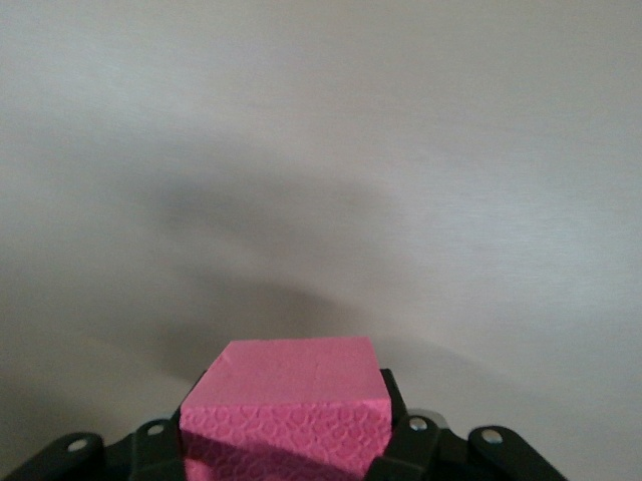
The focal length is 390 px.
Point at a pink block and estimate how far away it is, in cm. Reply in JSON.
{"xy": [293, 410], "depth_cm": 10.5}
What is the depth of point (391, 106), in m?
0.213
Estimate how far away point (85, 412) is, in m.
0.245
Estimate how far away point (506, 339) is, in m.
0.218
